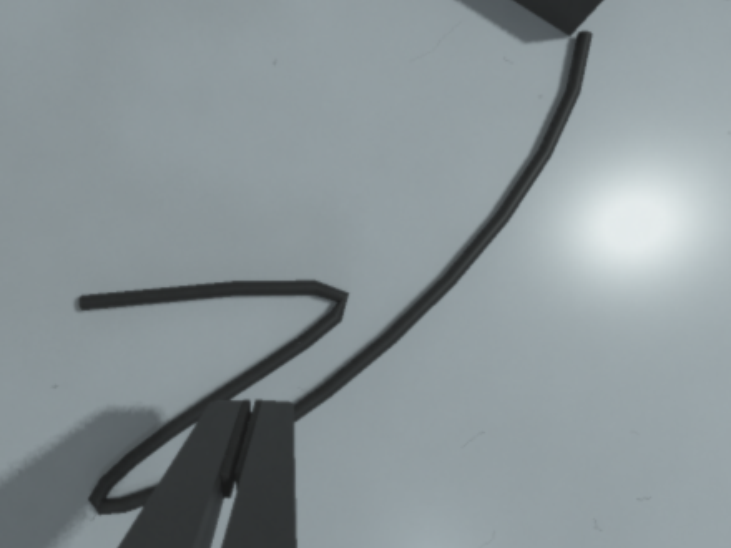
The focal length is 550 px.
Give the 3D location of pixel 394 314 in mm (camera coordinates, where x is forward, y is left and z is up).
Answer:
(168, -9, -12)

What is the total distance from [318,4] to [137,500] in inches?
6.22

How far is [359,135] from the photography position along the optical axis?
0.170 meters

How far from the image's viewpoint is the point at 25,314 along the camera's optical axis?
15.9 cm

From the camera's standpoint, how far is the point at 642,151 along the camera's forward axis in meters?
0.177

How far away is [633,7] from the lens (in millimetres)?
179

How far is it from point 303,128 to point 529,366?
100 millimetres

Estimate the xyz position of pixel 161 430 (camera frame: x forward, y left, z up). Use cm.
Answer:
(15.6, 5.9, -4.5)

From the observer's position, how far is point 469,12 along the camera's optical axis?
0.175 m

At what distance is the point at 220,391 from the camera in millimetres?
158

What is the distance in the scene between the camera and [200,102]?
0.167 meters

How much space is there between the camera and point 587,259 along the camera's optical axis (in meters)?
0.173

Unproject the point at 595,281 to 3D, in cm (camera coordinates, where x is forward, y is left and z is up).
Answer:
(17.3, -7.1, -0.2)

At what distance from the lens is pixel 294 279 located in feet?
0.544

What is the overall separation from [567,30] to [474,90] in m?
0.034
